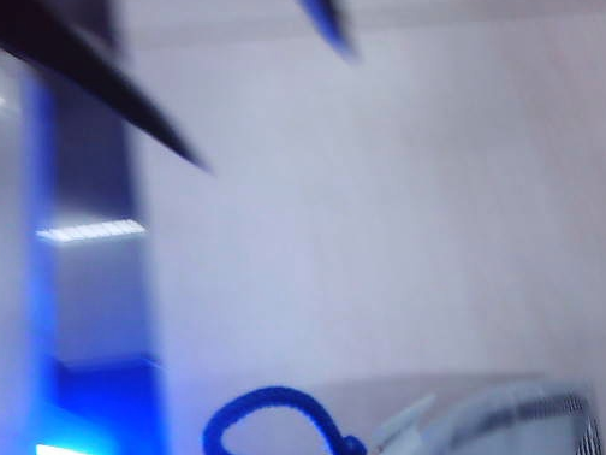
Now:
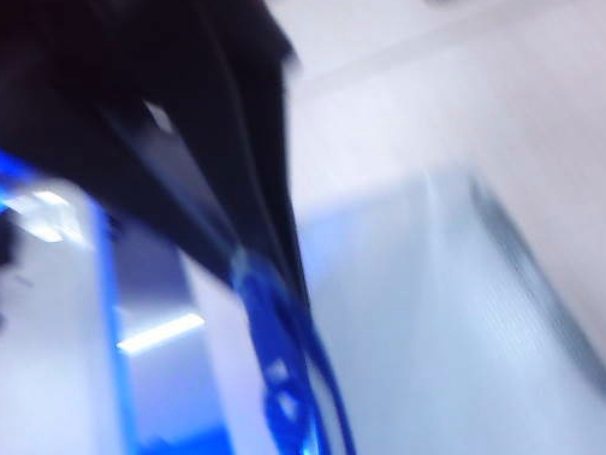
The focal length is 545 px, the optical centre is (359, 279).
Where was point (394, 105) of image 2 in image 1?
[425, 82]
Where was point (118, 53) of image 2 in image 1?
moved
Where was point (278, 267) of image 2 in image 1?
moved
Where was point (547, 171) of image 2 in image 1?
[568, 204]
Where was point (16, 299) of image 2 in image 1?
out of view
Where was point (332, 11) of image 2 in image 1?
out of view
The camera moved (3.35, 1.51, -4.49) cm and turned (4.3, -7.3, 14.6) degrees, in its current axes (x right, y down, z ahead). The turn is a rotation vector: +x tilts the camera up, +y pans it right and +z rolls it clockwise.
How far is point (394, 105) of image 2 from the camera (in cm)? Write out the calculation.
In image 1: (425, 82)
Lens distortion: small
With the camera's turn undone = (425, 82) rotated by (-4.3, 7.3, -14.6) degrees = (447, 105)
Shift in x = 447 − 394 = 53 px
Pixels from centre = 447 − 359 = 88 px
Depth = (focal length × move right − pixels from centre × move ahead) ÷ shift = (545 × 3.35 − 88 × (-4.49)) ÷ 53 = (1825.75 − (-395.12)) ÷ 53 = 2220.87 ÷ 53 = 41.9 cm
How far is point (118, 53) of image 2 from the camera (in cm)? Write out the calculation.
In image 1: it moved, so can't triangulate
Estimated depth ≈ 12.1 cm
